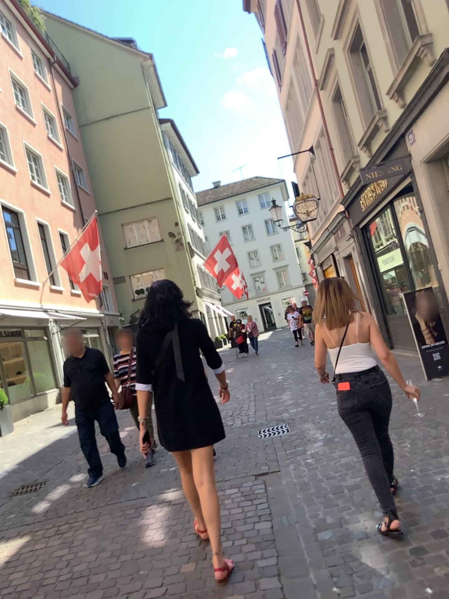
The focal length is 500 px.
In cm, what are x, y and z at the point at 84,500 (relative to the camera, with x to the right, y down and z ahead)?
(-133, 191, 467)

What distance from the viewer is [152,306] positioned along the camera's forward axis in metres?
2.94

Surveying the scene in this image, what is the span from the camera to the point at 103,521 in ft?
13.1

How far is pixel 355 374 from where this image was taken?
304cm

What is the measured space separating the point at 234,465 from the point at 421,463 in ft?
5.73

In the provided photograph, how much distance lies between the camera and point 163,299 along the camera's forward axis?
9.60 feet

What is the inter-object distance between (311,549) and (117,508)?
2050 mm

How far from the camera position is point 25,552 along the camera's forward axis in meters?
3.62

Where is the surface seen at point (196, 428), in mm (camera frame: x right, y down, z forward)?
(-166, 746, 2842)

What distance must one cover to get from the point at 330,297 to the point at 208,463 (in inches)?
48.7

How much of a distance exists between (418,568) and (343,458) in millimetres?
1926

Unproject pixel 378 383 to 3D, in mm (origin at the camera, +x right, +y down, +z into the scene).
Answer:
(931, 521, 3012)

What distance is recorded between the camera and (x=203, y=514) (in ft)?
9.30

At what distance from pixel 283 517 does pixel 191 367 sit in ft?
4.36

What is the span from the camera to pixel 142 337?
2988 mm

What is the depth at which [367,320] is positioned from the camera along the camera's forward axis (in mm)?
3072

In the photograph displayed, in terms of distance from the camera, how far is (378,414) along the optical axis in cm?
298
